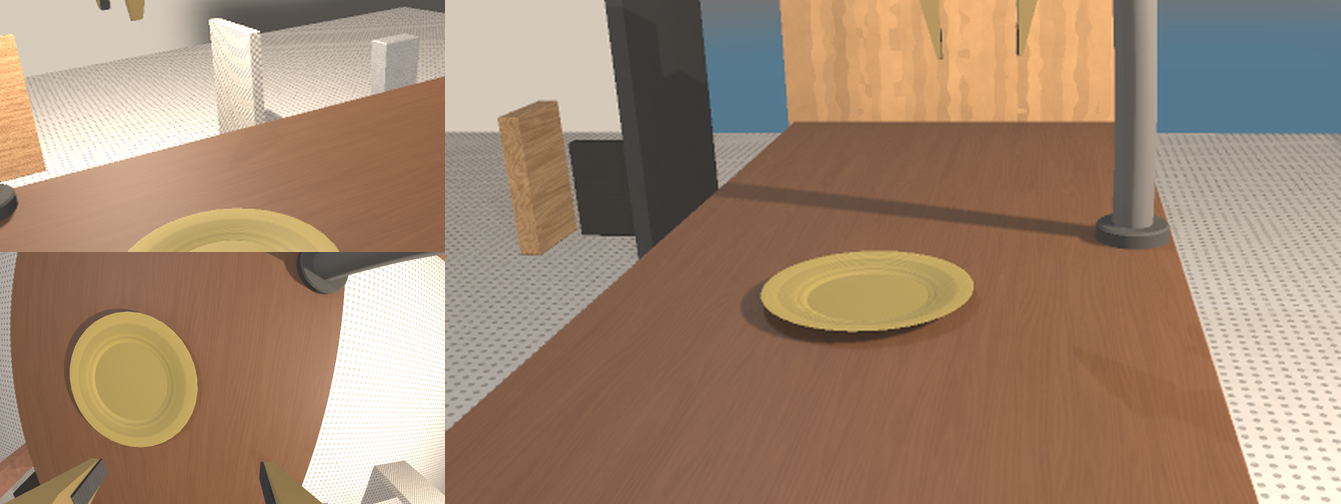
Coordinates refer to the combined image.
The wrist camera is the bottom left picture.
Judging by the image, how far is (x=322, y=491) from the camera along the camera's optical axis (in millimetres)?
1514

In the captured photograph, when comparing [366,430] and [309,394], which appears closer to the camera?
[309,394]

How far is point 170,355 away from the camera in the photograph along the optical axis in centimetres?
32.6

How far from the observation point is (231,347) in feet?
1.10

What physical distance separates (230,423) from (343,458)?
1.50 metres

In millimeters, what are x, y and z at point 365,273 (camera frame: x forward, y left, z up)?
(1114, -928, 672)

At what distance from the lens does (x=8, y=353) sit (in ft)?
3.75

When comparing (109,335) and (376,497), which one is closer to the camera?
(109,335)

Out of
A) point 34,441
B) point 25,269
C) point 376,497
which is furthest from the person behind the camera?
point 376,497

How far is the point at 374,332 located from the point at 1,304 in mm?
2780

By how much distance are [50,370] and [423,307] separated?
2.17 meters

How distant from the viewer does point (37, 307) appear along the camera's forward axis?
0.30 metres

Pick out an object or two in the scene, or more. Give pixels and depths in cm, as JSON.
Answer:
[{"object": "plate", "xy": [133, 379], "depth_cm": 33.9}]

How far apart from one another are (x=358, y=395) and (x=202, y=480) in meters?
1.34

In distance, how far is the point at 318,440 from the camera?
1.38 m

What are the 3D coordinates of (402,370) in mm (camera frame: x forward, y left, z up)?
(1288, -1370, 48)

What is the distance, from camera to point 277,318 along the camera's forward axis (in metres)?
0.33

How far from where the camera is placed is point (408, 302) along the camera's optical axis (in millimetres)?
1161
